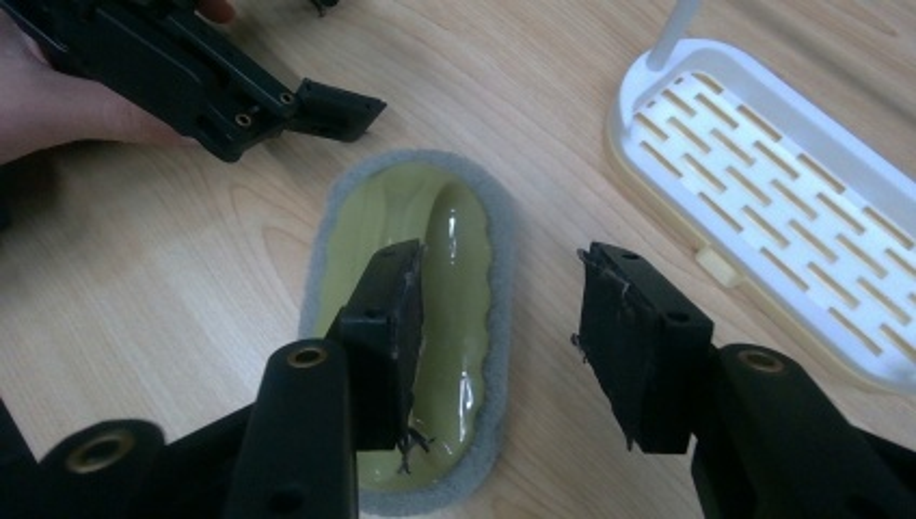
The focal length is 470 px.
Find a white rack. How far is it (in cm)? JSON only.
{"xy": [778, 204], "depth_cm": 18.9}
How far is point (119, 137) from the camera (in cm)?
17.7
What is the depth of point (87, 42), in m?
0.146
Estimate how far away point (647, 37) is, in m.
0.229
